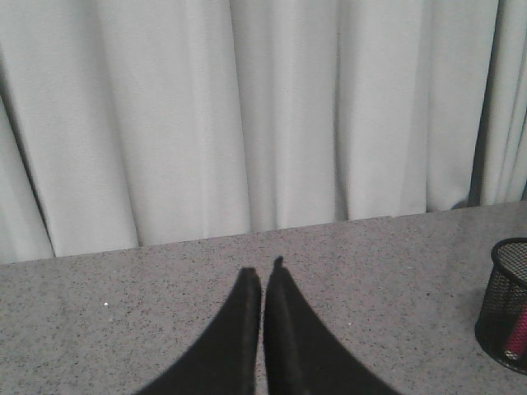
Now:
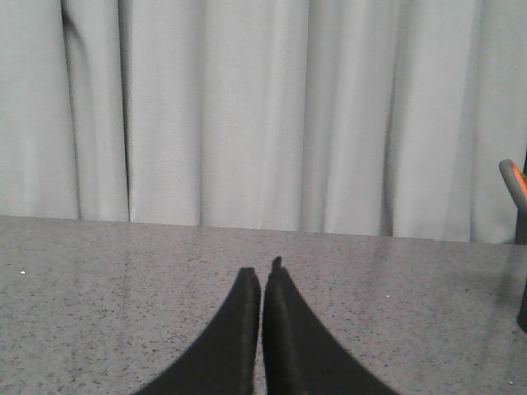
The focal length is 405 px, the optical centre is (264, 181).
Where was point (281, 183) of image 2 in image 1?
[223, 188]
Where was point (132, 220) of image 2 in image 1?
[58, 255]
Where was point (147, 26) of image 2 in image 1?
[18, 26]
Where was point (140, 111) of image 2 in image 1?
[35, 133]
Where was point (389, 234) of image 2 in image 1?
[345, 218]
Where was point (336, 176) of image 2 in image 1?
[284, 169]
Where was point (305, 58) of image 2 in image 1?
[232, 42]
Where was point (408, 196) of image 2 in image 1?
[362, 177]
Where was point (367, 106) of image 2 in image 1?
[311, 88]
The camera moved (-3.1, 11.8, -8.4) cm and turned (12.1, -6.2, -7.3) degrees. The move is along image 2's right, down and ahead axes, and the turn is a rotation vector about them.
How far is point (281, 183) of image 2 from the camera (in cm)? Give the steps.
Match in image 1: (223, 188)
Lens distortion: small
Corrected for the turn = (223, 188) rotated by (-12.1, 6.2, 7.3) degrees = (260, 272)
Disparity in y = 272 - 183 = 89 px
Pixels from centre = 272 - 181 = 91 px
Depth = (focal length · move down - pixels from centre · move ahead) / disparity = (405 · 11.8 - 91 · (-8.4)) / 89 = (4779 - (-764.4)) / 89 = 5543.4 / 89 = 62.3 cm
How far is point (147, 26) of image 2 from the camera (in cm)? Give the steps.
Match in image 1: (18, 26)
Lens distortion: small
Corrected for the turn = (18, 26) rotated by (-12.1, 6.2, 7.3) degrees = (101, 100)
Disparity in y = 100 - 26 = 74 px
Pixels from centre = 100 - 181 = -81 px
Depth = (focal length · move down - pixels from centre · move ahead) / disparity = (405 · 11.8 - (-81) · (-8.4)) / 74 = (4779 - 680.4) / 74 = 4098.6 / 74 = 55.4 cm
